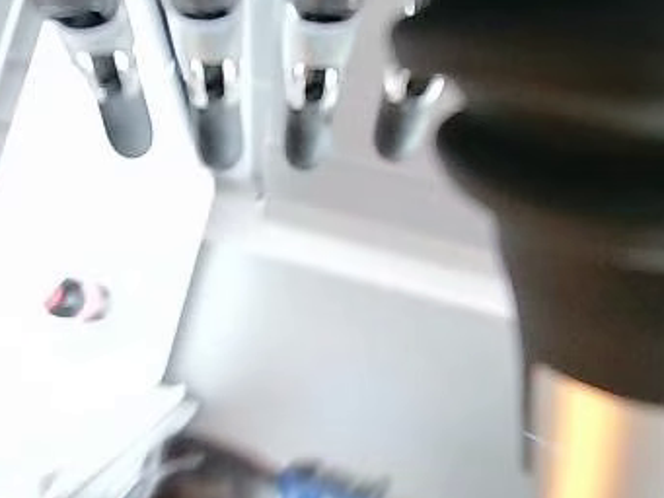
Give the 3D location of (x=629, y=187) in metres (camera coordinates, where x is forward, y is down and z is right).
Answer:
(0.065, -0.006, 0.030)

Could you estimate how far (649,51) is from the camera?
0.056 meters

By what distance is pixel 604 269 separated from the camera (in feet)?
0.237

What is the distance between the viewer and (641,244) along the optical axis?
0.216 feet

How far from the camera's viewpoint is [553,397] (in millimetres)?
93

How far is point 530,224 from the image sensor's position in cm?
7.4

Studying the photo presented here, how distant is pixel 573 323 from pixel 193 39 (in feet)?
0.344

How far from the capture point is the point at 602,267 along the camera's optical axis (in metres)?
0.072

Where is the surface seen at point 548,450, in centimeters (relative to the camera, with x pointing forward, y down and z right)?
(10.0, 3.3, 3.5)

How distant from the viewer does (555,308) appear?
0.082 meters

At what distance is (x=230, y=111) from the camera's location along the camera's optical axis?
168 millimetres

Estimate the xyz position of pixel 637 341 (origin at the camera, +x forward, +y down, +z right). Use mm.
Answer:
(78, 12, 37)

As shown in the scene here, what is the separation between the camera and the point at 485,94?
68mm
